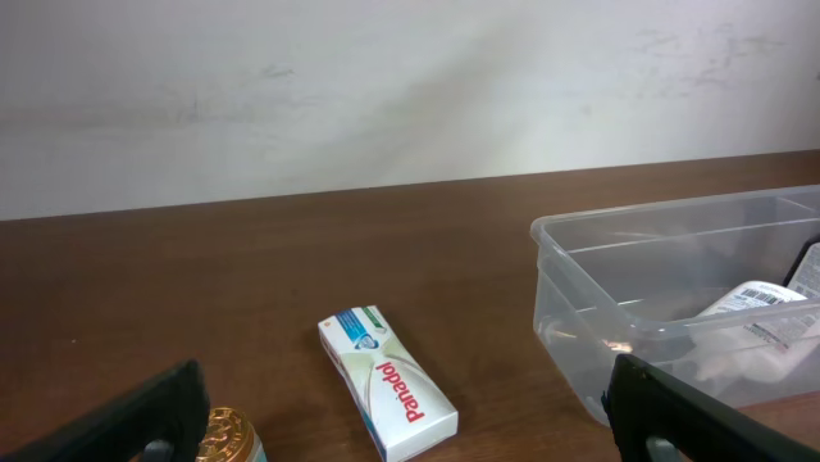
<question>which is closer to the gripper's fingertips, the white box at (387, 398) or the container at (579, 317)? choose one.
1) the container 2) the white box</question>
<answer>2</answer>
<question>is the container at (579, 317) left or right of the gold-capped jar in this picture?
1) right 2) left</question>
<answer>1</answer>
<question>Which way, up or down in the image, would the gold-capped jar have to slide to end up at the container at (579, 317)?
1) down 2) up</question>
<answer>2</answer>
